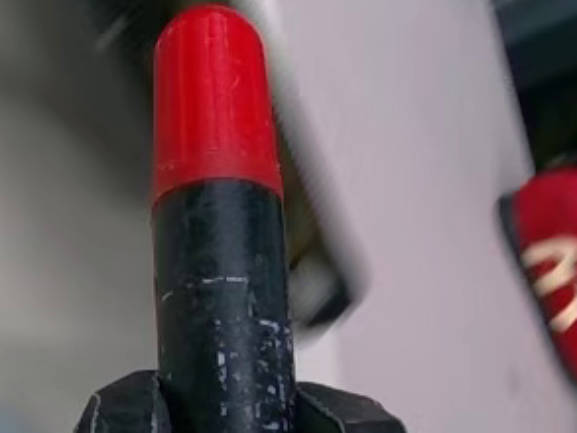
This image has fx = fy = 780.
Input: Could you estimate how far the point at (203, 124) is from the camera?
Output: Around 105 millimeters.
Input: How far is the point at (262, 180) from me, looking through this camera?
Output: Roughly 104 millimeters from the viewpoint.
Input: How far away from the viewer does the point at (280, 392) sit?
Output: About 87 millimeters from the camera.
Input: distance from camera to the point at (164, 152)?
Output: I'd say 106 millimeters.
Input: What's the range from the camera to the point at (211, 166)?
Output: Estimated at 102 millimeters.
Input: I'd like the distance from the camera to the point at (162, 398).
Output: I'd estimate 88 millimeters.
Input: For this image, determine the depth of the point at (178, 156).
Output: Maybe 104 millimeters.
